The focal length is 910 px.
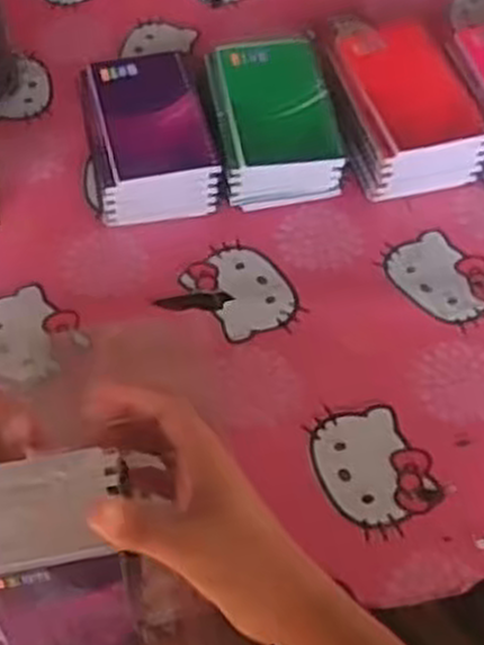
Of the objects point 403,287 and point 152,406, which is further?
point 403,287

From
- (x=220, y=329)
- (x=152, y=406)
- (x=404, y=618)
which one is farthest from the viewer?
(x=220, y=329)

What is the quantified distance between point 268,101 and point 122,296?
0.20 meters

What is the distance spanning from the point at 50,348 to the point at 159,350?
0.08m

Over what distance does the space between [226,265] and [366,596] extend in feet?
0.84

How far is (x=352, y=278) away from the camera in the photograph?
0.72 meters

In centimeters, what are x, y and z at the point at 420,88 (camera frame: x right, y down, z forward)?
(14.6, -19.3, 74.8)

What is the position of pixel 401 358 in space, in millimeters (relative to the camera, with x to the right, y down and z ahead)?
(114, 24, 684)

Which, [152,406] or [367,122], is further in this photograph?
[367,122]

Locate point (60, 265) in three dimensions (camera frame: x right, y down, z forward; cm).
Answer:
(-14.2, -4.5, 69.7)

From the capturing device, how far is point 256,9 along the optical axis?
0.87 metres

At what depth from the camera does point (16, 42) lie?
32.38 inches

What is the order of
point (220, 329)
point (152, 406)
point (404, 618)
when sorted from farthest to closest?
1. point (220, 329)
2. point (404, 618)
3. point (152, 406)

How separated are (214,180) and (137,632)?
32.7cm

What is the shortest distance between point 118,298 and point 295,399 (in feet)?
0.49

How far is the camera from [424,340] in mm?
693

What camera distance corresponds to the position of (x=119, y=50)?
2.726ft

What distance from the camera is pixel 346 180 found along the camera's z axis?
2.479ft

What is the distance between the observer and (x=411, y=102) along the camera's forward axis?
0.74 m

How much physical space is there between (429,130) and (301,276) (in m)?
0.15

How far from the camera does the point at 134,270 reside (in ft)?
2.29

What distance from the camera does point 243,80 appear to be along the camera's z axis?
2.400 feet

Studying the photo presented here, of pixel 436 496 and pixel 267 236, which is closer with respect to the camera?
pixel 436 496
